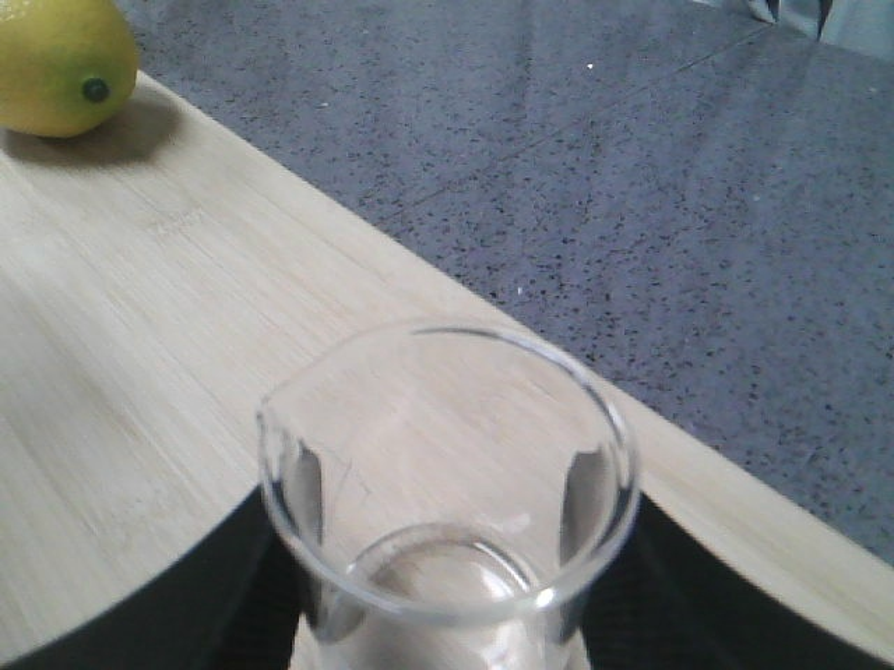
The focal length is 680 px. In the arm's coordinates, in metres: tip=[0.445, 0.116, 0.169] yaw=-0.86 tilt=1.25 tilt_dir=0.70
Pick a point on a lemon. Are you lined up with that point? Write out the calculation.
Lemon: pixel (70, 62)
Spot straight below the gripper: (455, 564)
Gap right in the picture ≈ -0.124 m
Gap up in the picture ≈ 0.165 m
Picture right, in the arm's axes = (cos(yaw), sin(yaw)) = (cos(-0.86), sin(-0.86)) = (0.652, -0.758)
Picture up, in the arm's axes = (-sin(yaw), cos(yaw)) = (0.758, 0.652)
Move = gap right × picture right + gap up × picture up = -0.124 × (0.652, -0.758) + 0.165 × (0.758, 0.652) = (0.044, 0.202) m
New position = tip + move = (0.445, 0.116) + (0.044, 0.202) = (0.489, 0.318) m
Distance to move = √(0.044² + 0.202²) = 0.207 m
Lined up (within 0.02 m)? 0.207 ≥ 0.02, so no
